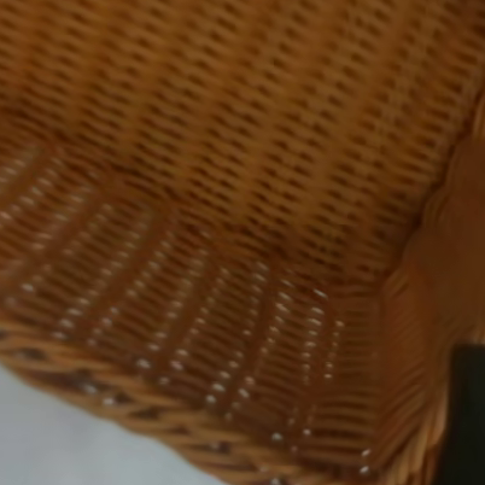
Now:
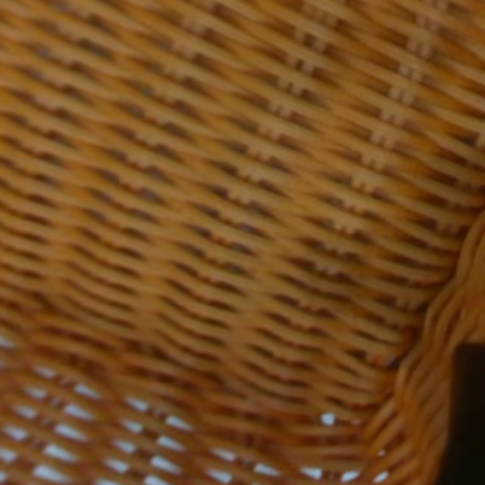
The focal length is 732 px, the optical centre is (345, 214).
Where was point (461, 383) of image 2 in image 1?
on the gripper
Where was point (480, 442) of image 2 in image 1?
on the gripper
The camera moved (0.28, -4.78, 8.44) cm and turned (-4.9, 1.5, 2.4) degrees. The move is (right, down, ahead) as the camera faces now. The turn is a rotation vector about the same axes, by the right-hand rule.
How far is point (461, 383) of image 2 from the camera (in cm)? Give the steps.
Same point in image 1: it moves with the camera, so can't triangulate
Depth ≈ 11.1 cm
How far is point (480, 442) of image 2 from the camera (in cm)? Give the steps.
Same point in image 1: it moves with the camera, so can't triangulate
Depth ≈ 9.5 cm
